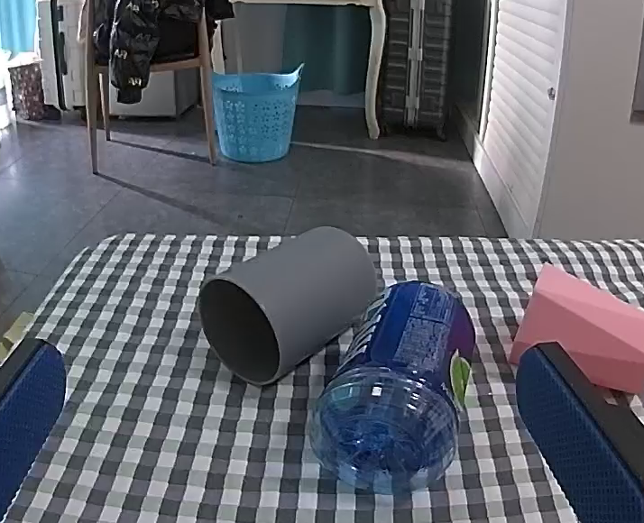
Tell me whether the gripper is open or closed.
The gripper is open.

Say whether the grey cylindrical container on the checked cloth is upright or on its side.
The grey container is lying on its side.

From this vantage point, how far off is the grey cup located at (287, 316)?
0.306 m

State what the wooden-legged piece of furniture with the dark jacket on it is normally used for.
Sitting on

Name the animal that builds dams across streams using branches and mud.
The beaver

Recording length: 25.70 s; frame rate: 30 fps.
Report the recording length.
25.70 s

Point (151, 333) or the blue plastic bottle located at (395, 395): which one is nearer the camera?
the blue plastic bottle located at (395, 395)

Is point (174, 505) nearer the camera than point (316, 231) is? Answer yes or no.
yes

